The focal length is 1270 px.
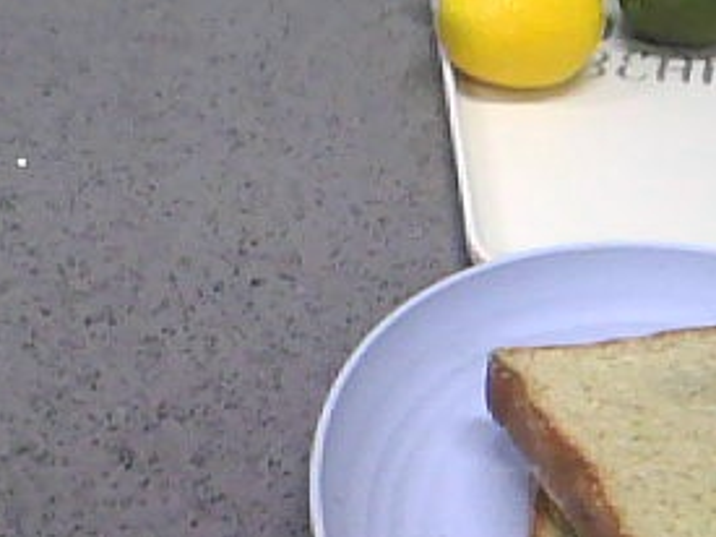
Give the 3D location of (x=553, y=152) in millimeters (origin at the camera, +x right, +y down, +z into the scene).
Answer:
(80, -47, 517)

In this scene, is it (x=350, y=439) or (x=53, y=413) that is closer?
(x=350, y=439)

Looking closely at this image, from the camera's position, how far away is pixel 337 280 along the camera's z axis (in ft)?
1.43

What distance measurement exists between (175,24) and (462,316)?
0.847 feet

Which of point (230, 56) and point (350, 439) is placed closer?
point (350, 439)

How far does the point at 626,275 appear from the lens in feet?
1.35

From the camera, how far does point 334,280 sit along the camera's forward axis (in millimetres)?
435

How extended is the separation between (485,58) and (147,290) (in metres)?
0.19

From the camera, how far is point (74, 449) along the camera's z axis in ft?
1.19

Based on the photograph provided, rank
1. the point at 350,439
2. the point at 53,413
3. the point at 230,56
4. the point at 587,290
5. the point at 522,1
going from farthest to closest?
the point at 230,56 → the point at 522,1 → the point at 587,290 → the point at 53,413 → the point at 350,439

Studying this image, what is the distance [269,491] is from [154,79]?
23.8 centimetres

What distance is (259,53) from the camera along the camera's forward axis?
0.56 m

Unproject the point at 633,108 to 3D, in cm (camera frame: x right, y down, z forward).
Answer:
(12.0, -7.0, 55.1)

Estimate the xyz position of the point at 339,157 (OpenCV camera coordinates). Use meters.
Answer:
(-0.007, -0.043, 0.500)

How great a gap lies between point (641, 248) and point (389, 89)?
172 mm

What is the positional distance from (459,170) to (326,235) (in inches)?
2.32

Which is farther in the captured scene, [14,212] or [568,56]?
[568,56]

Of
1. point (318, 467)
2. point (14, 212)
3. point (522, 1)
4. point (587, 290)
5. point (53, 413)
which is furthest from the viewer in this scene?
point (522, 1)

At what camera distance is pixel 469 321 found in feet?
1.28

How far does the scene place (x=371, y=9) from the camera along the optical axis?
0.61m

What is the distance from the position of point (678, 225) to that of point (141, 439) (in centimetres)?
22.4

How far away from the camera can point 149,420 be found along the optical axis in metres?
0.37

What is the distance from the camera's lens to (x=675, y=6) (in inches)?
22.51
